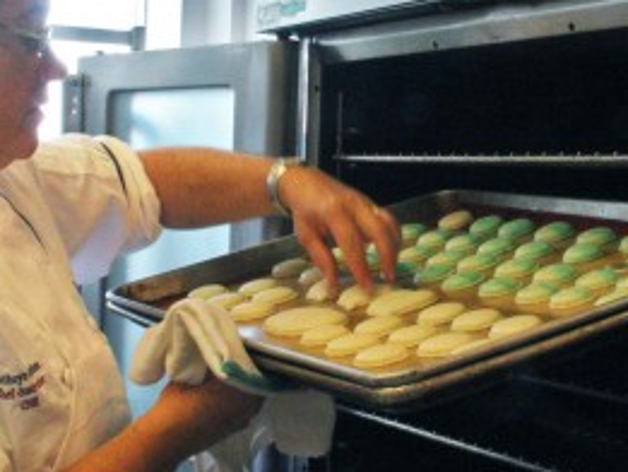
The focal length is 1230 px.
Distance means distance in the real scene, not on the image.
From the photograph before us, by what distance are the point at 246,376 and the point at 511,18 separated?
56cm

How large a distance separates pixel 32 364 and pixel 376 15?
70 centimetres

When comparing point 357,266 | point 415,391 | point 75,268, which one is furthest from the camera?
point 75,268

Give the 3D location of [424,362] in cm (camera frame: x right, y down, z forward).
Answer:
(11, 12, 120)

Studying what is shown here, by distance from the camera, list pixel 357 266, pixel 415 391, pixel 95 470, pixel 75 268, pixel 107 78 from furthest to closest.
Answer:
pixel 107 78 → pixel 75 268 → pixel 357 266 → pixel 95 470 → pixel 415 391

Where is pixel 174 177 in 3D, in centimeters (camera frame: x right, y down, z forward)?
(-21, -9, 182)

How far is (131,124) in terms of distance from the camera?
2.78m

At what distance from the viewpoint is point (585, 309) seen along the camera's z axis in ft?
4.11

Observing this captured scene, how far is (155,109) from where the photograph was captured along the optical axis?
2.65 metres

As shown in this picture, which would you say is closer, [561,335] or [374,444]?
[561,335]

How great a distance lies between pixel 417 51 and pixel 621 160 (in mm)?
398

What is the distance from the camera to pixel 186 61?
2392 millimetres

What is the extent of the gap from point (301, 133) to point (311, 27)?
6.4 inches

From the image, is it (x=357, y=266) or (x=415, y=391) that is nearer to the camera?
(x=415, y=391)

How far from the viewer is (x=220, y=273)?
1.71m

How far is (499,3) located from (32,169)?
26.2 inches

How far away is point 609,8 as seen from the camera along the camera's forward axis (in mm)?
1322

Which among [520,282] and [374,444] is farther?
[374,444]

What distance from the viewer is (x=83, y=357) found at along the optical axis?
143 cm

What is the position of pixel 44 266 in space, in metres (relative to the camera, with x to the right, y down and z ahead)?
(-0.33, 0.04, 1.50)

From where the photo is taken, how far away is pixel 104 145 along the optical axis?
180 cm

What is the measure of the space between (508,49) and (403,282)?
0.34 m

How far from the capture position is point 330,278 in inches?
60.8
